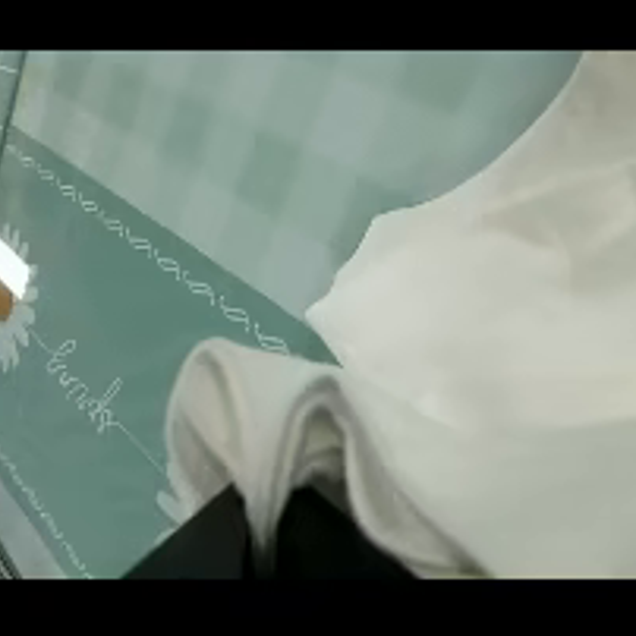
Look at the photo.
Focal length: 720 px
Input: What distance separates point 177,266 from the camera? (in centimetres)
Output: 44.5 centimetres.
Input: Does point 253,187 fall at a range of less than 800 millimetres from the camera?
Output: Yes.
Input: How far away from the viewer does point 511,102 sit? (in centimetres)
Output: 30.0 centimetres.
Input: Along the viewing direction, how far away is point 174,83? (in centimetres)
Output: 45.7 centimetres.
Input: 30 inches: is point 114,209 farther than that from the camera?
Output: No.
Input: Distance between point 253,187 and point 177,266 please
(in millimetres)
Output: 78 millimetres.
